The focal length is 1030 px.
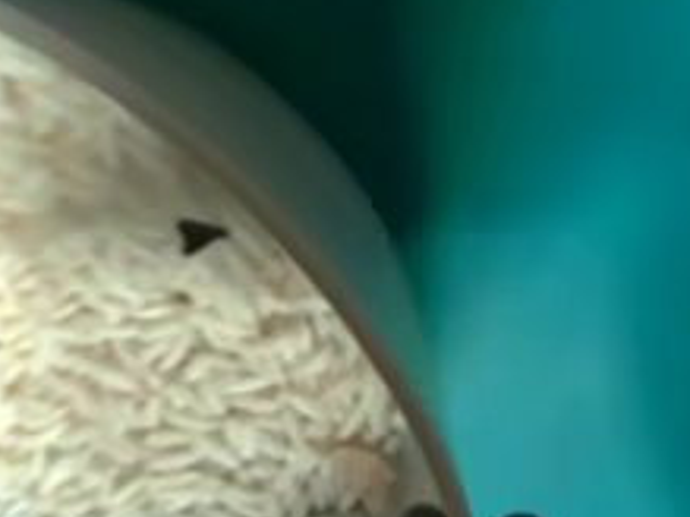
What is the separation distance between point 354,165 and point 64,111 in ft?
0.109

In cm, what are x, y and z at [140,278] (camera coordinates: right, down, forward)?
(-2.3, 0.2, 12.2)

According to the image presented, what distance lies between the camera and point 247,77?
12.0cm

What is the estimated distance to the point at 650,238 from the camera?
0.407 ft

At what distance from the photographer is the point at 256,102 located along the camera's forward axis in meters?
0.119

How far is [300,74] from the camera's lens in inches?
4.71

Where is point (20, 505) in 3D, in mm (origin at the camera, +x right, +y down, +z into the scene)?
(-40, 31, 137)

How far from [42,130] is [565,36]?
0.193 feet

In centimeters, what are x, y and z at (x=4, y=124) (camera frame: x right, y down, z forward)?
(-3.6, -1.5, 11.5)

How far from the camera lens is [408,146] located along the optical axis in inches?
4.81

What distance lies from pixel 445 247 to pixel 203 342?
0.102ft

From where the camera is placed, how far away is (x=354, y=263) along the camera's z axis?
122mm

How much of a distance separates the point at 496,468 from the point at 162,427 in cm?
4.5

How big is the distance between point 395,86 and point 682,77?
0.110 feet

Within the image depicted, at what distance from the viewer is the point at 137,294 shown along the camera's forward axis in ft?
0.404

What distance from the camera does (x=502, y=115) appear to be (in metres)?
0.119

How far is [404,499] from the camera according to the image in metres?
0.127
